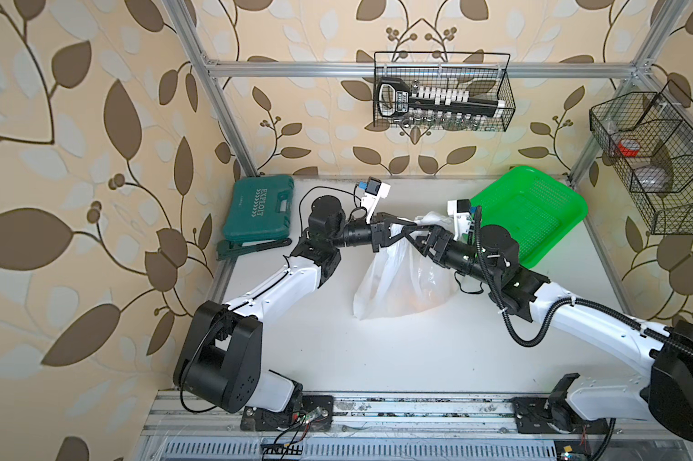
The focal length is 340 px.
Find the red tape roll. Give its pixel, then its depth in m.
(630, 148), 0.828 m
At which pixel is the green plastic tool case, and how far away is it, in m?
(259, 209), 1.081 m
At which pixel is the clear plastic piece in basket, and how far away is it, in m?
(651, 177), 0.817 m
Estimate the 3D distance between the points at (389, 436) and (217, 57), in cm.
105.9
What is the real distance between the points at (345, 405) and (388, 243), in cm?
39.5
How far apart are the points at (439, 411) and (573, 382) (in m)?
0.295
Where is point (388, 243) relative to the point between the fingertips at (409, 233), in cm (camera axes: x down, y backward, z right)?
1.9, 2.7, -4.6
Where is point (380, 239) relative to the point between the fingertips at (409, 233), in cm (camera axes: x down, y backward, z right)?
0.7, 6.5, -6.2
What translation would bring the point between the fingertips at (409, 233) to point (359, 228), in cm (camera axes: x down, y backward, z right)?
-1.4, 4.8, -10.6
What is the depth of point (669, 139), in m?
0.800
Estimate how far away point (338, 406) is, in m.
0.772
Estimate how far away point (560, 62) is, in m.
0.937
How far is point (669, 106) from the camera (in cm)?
80.6
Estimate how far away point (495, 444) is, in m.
0.724
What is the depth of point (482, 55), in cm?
92.7
